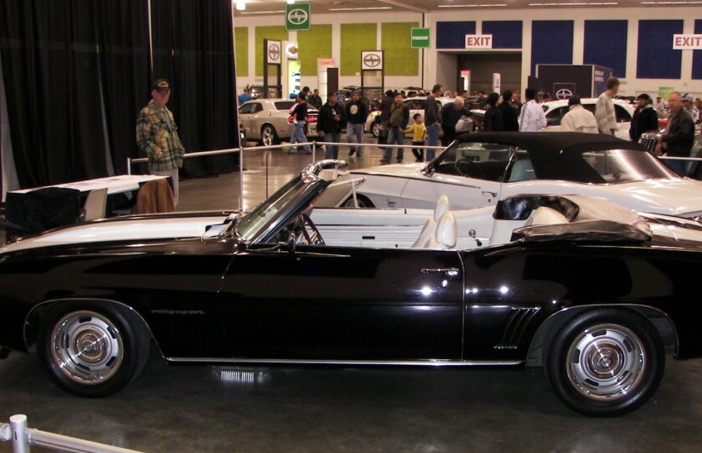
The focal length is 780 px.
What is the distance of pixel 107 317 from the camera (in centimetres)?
446

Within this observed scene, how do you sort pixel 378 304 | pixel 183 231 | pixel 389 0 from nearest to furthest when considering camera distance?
pixel 378 304 < pixel 183 231 < pixel 389 0

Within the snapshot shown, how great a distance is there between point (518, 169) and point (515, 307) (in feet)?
11.8

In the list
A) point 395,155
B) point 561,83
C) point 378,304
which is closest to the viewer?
point 378,304

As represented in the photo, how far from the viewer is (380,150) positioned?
69.4ft

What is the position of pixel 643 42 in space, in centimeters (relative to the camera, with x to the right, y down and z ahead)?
(1336, -839, 3509)

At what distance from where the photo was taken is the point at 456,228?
183 inches

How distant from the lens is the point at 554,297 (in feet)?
13.8

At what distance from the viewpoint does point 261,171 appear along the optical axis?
17.0 m

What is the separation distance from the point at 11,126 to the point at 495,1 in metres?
25.8

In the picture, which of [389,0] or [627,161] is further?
[389,0]

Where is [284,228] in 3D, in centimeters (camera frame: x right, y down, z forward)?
(-39, 1, 462)

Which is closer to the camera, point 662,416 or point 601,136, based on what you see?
point 662,416

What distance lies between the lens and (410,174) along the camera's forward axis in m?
8.54

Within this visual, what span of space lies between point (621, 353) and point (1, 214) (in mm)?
8193

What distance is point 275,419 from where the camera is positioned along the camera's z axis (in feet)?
14.2

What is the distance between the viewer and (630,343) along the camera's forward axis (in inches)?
171

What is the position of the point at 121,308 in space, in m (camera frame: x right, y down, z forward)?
(-1.31, 0.47, 4.45)

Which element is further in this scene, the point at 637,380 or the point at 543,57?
the point at 543,57

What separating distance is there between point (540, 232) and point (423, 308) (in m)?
0.80

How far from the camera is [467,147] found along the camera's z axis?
325 inches

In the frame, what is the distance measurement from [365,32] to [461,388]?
121 feet

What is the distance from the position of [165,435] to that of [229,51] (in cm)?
1401
